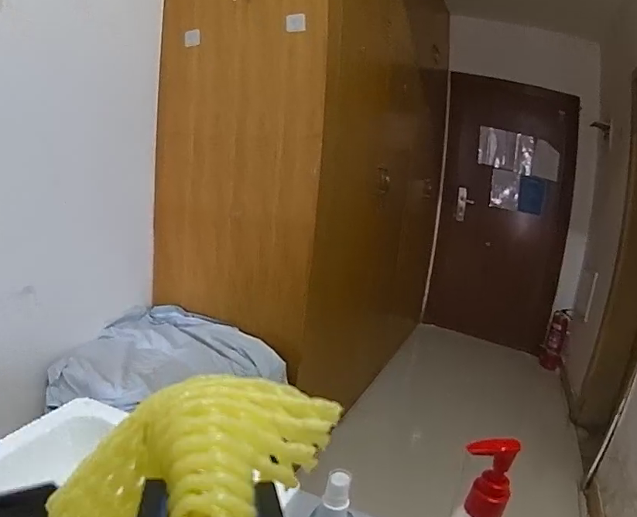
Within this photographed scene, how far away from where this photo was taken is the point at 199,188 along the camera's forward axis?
4.865 feet

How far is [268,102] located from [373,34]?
1.988 ft

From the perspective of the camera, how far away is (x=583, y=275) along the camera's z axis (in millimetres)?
3121

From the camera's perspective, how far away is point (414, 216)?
2.808 metres

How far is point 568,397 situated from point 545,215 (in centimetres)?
136.6

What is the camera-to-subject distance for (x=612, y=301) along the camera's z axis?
2.287 meters

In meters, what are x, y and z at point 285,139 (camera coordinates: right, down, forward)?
(-0.083, -0.349, 1.356)

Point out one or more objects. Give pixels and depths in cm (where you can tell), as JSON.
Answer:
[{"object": "small spray bottle", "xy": [330, 511], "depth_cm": 31.1}, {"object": "box", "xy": [23, 465], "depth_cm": 23.2}, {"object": "yellow foam net", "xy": [209, 465]}]

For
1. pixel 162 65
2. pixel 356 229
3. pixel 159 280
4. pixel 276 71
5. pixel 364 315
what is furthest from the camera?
pixel 364 315

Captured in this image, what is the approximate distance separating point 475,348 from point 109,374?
2.869 metres

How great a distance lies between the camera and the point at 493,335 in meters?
3.608

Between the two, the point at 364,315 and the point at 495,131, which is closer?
the point at 364,315

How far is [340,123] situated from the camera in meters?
1.431

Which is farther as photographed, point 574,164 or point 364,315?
point 574,164

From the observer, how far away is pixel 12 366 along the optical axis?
106.7 centimetres

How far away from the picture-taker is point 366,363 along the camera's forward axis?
2.295 meters

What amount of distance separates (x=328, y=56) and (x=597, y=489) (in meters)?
1.893

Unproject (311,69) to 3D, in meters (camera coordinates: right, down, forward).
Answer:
(0.005, -0.545, 1.294)
